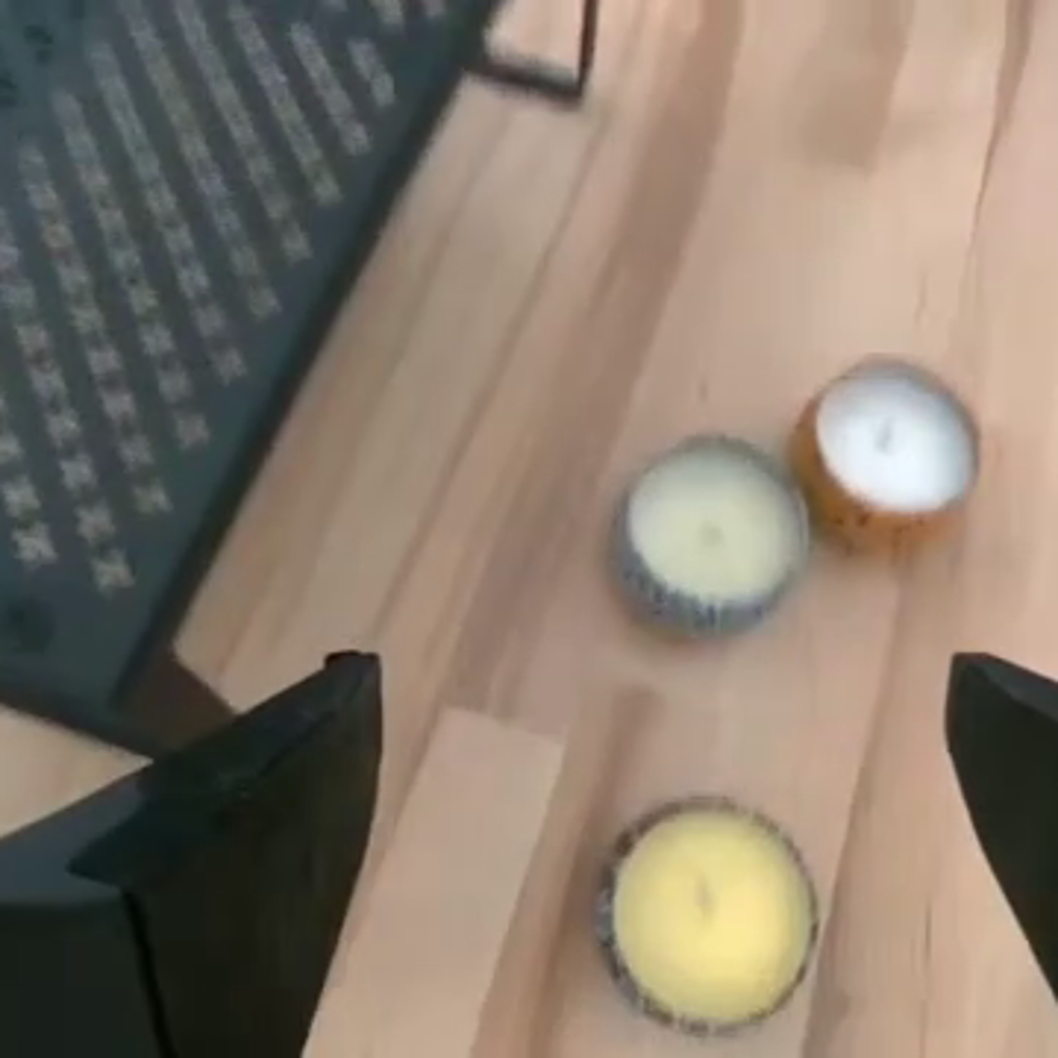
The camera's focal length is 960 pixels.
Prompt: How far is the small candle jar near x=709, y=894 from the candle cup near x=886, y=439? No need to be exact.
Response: Around 159 mm, point to point.

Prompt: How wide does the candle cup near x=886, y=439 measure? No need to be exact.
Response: It's about 63 mm across.

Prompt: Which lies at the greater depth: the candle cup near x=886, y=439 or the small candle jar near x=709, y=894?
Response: It's the candle cup.

